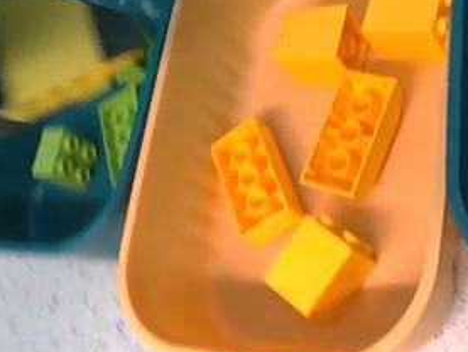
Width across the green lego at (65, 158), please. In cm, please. approx. 3.7 centimetres
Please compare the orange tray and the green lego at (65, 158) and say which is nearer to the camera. the orange tray
